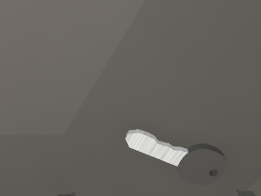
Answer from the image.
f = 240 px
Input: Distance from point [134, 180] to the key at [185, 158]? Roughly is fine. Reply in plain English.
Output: I'd say 3 centimetres.
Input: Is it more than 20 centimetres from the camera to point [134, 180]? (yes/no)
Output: No.
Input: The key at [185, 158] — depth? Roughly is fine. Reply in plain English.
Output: Somewhere near 10 centimetres.
